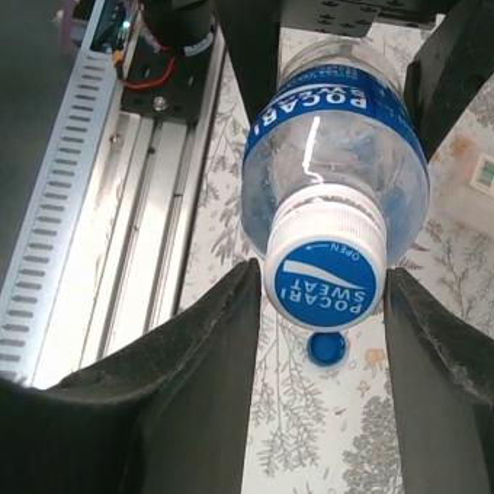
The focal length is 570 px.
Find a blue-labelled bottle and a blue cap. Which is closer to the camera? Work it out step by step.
Blue-labelled bottle: at (336, 172), depth: about 15.6 cm
Blue cap: at (327, 349), depth: about 46.6 cm
Depths: 15.6 < 46.6
Answer: blue-labelled bottle
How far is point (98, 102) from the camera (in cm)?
51.7
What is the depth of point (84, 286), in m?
0.45
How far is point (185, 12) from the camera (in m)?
0.49
